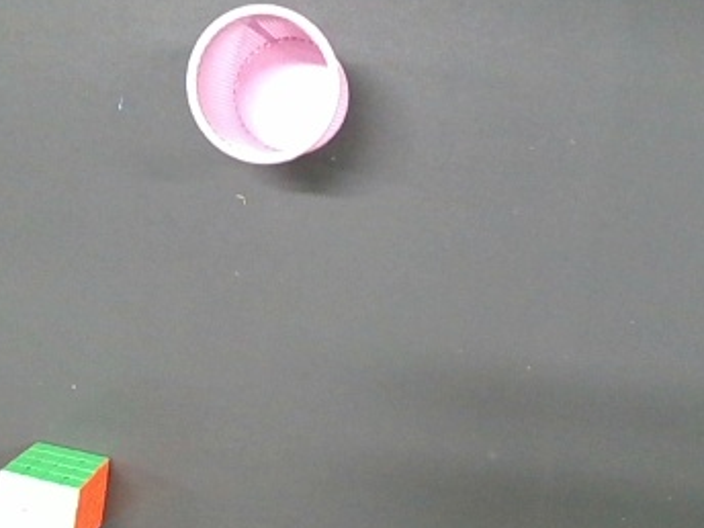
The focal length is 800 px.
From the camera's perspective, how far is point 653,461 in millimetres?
577

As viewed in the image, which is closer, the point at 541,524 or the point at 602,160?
the point at 602,160

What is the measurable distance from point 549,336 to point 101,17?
15.43 inches

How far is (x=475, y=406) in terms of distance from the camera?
583 mm

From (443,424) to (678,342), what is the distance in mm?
180

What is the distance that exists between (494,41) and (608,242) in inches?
6.32

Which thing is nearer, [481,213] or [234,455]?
[481,213]

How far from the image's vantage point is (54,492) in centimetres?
56.0

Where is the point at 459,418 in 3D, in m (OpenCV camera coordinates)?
(0.080, 0.116, 0.586)

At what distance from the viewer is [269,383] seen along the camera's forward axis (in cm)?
59.6

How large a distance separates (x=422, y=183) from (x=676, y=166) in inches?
6.92

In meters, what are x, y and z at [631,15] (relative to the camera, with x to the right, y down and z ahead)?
(0.188, -0.167, 0.539)

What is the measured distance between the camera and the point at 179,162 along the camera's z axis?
1.904 ft

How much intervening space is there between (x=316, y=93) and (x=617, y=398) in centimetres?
30.9

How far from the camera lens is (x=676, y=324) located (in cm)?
56.2

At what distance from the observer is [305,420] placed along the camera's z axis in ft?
1.958

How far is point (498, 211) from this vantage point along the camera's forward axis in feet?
1.850

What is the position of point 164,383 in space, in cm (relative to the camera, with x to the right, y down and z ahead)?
(-14.2, 9.2, 60.3)

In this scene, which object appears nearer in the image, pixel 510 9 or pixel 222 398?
pixel 510 9

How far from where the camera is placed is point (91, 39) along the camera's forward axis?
0.574m

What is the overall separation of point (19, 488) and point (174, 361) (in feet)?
0.463
